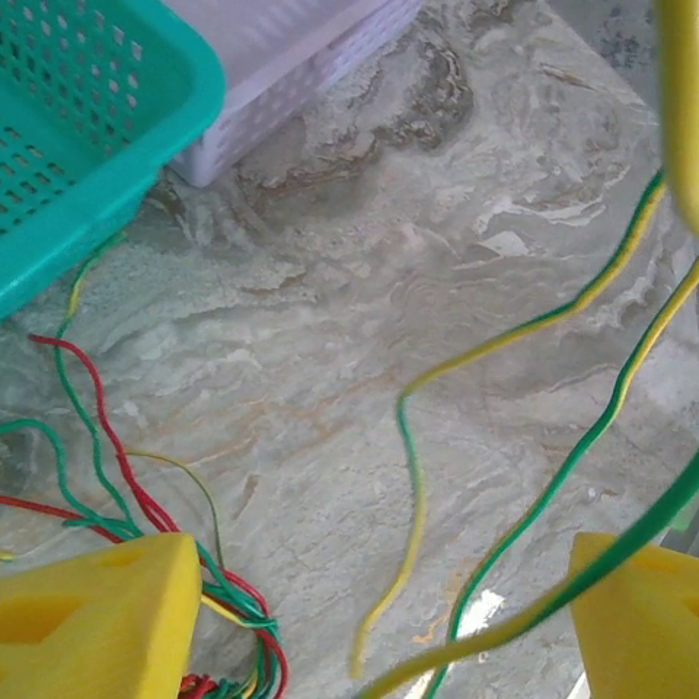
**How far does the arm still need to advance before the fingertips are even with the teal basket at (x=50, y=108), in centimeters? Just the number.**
25.9

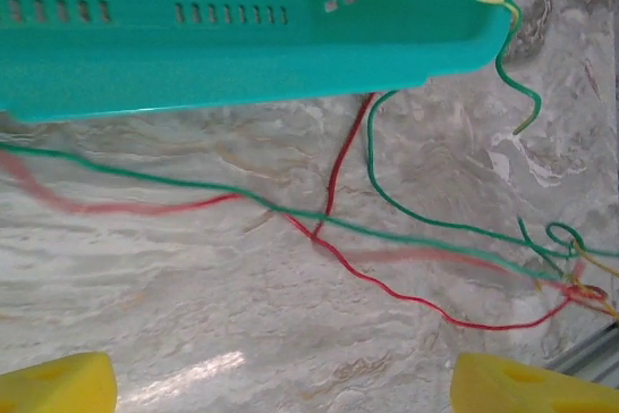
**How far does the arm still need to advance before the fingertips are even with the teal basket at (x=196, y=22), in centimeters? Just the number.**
17.5

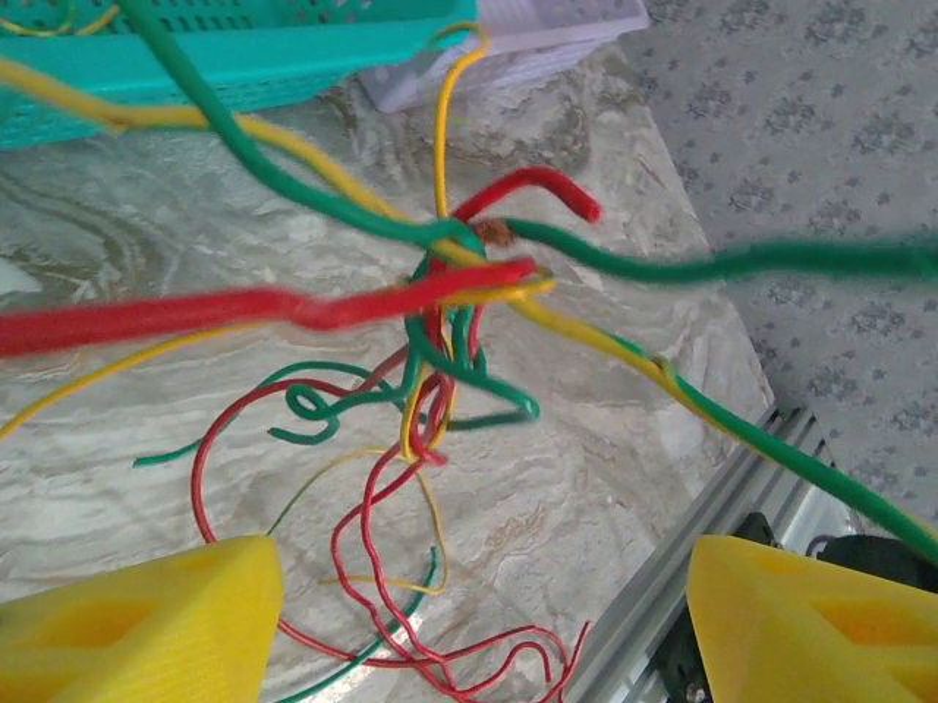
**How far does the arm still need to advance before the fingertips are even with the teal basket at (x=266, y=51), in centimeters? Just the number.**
14.3

